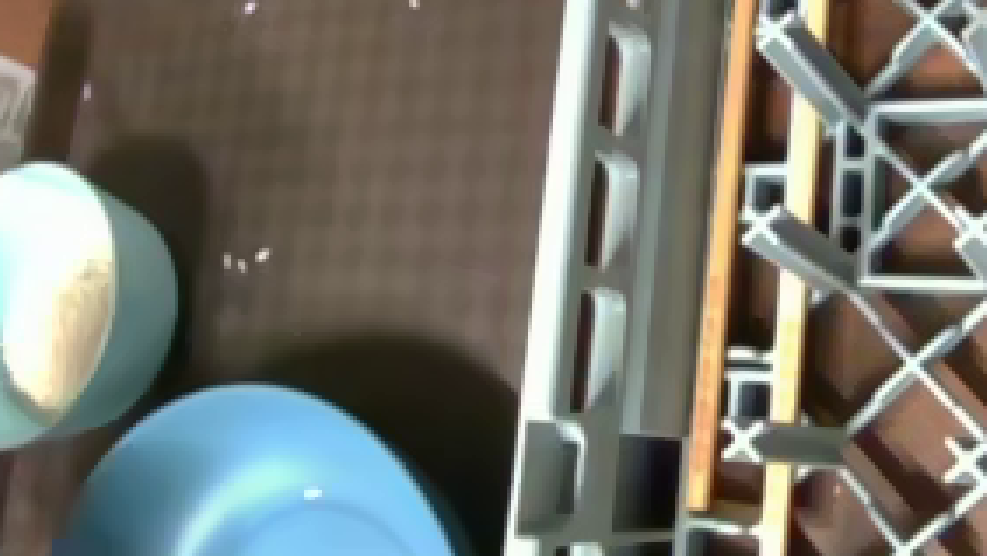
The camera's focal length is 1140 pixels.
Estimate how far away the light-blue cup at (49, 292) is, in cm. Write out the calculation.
Actual size ≈ 11.5 cm
Opposite edges: (49, 166), (49, 438)
Size in the image = 438 - 166 = 272 px
Depth = focal length * actual size / size in the image = 1140 * 11.5 / 272 = 48.2 cm
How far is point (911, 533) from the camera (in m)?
0.334
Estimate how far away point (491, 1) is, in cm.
45.3
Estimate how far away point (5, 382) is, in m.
0.503
